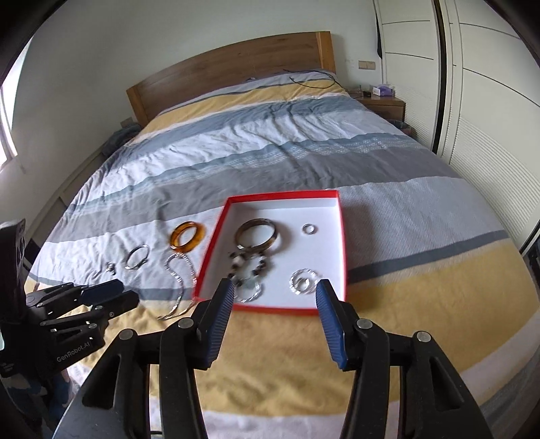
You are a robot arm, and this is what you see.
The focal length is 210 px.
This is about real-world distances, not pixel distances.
distance from point (356, 71) to point (321, 232): 184.0 cm
farther item, point (135, 117) vs point (198, 345): point (135, 117)
larger camera distance point (321, 232) or point (271, 137): point (271, 137)
